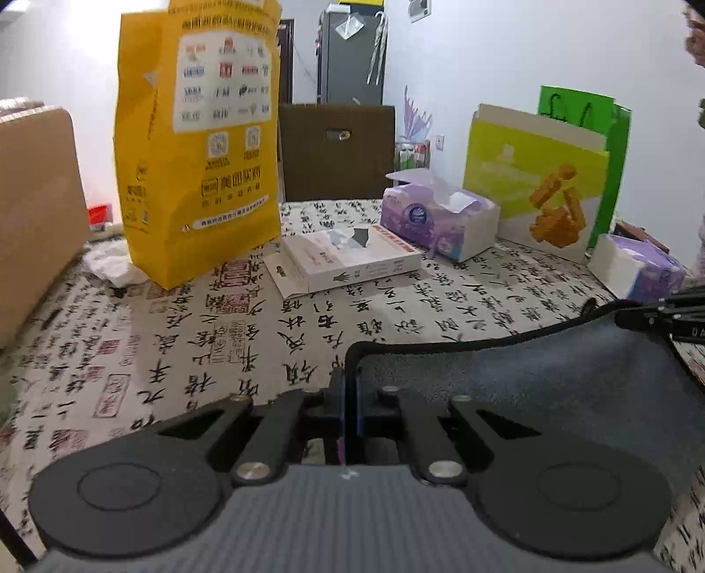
Q1. Give me the depth of point <470, 27>. Round it. Don't use digits.
A1. Forty-five inches.

Q2. Give me the depth of point <547, 58>. Round it. Don't use digits.
A2. Thirty-one inches.

Q3. Give me the depth of point <217, 145>. Round it. Don't use digits.
A3. Ten inches.

Q4. Give me the depth of point <532, 485>. Round it. Don't use digits.
A4. Two inches.

